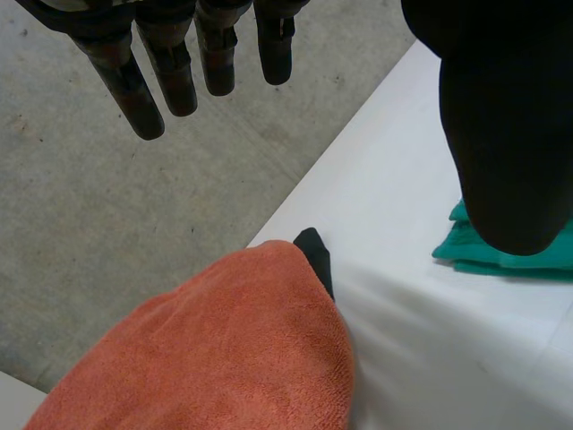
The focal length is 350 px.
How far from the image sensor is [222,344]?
330mm

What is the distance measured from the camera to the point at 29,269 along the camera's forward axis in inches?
22.14

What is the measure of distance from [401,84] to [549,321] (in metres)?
0.543

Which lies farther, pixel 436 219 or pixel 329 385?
pixel 436 219

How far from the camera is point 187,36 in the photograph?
2.010ft

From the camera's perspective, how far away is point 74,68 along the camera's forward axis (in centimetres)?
55.7

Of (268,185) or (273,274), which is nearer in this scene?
(273,274)

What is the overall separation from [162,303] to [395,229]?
0.288 metres

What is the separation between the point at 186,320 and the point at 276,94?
0.470 m

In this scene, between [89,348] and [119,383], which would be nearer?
[119,383]

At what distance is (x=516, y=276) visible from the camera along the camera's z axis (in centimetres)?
22.1

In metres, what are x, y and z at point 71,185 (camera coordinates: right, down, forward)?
(-0.354, -0.053, 0.571)

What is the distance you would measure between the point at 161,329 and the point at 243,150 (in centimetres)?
38.2

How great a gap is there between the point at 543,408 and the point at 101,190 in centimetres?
62.1

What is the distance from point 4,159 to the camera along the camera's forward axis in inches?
21.14

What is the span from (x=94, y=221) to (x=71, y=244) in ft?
0.169

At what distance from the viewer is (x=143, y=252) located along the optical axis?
2.036 ft

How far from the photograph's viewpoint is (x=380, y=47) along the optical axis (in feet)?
2.454

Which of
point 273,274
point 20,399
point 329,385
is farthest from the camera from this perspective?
point 20,399

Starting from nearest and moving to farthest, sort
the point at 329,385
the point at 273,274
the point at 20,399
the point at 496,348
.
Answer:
the point at 496,348, the point at 329,385, the point at 273,274, the point at 20,399

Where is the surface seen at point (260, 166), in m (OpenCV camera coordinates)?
(-0.053, -0.100, 0.680)

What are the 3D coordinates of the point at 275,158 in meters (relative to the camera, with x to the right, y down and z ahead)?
(-0.024, -0.117, 0.690)

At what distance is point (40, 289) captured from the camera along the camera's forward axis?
57.1cm
